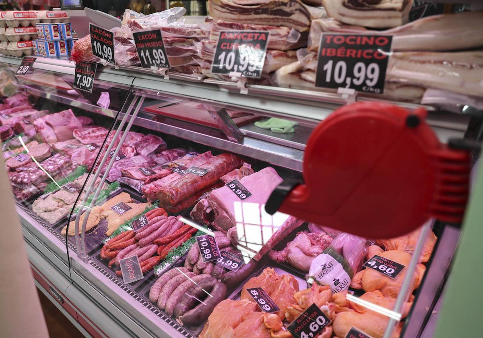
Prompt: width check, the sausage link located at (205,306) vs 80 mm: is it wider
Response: no

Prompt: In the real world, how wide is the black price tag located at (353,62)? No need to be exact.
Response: 133 mm

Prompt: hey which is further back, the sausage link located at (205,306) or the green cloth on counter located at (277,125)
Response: the green cloth on counter

